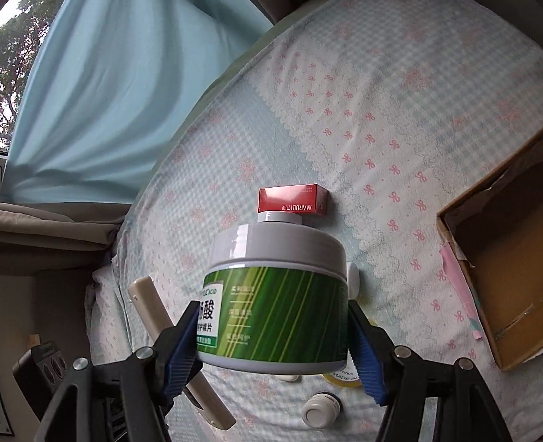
closer to viewer the surface at column 325, row 317 vs the surface at column 396, row 87: the surface at column 325, row 317
spatial distance the surface at column 296, row 246 to the surface at column 466, row 324: 0.287 meters
the surface at column 126, row 332 camera range: 0.745 meters
the surface at column 466, row 324 distance from viewpoint: 0.200 meters
the surface at column 296, row 246 depth (from camera): 0.087 meters
depth reading for the surface at column 357, row 153: 0.325 meters
the surface at column 269, row 140 distance from viewpoint: 0.432 meters
